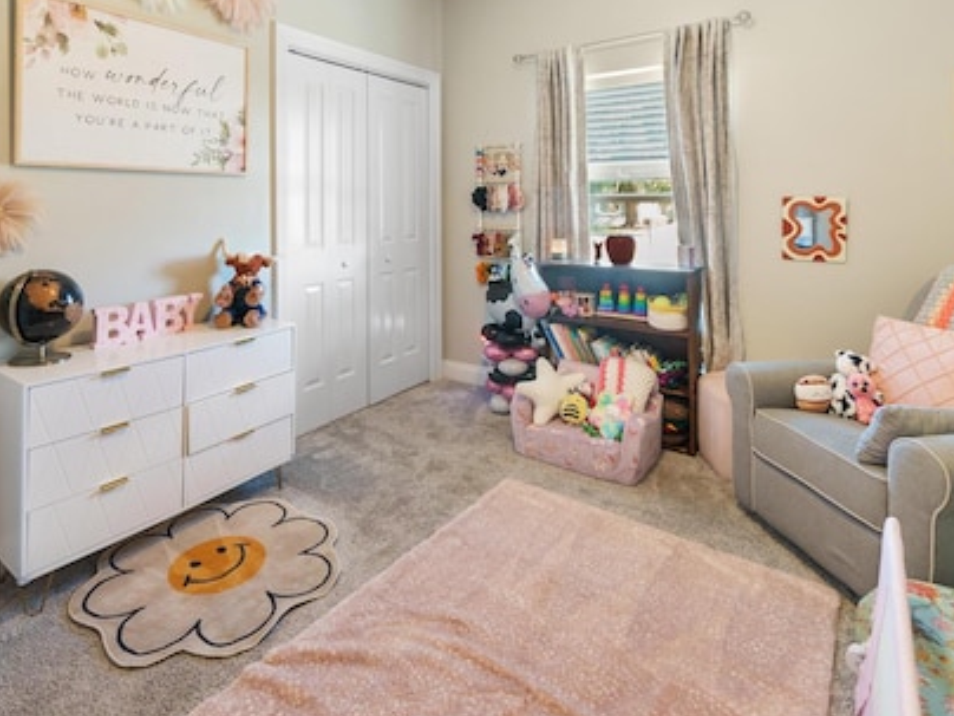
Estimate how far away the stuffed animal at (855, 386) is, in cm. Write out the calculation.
Edges: (855, 351), (855, 419)
Real span ≈ 25.2 cm
Apparent span = 419 - 351 = 68 px
Focal length ≈ 580 px
Depth = focal length * real span / apparent span = 580 * 25.2 / 68 = 214.9 cm
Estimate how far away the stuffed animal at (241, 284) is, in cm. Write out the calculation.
Edges: (221, 240), (221, 328)
Real span ≈ 38.1 cm
Apparent span = 328 - 240 = 88 px
Depth = focal length * real span / apparent span = 580 * 38.1 / 88 = 251.1 cm
